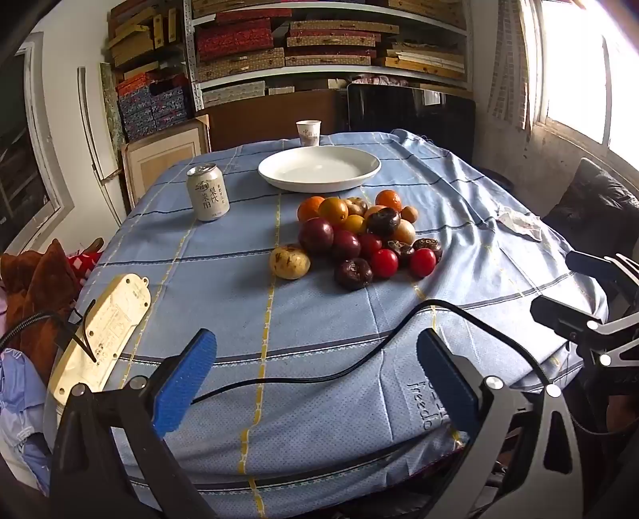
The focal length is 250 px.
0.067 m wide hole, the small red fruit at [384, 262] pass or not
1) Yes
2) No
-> 1) Yes
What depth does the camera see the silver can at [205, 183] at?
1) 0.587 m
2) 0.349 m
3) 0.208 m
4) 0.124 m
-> 2) 0.349 m
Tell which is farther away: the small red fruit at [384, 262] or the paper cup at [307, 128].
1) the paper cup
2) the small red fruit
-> 1) the paper cup
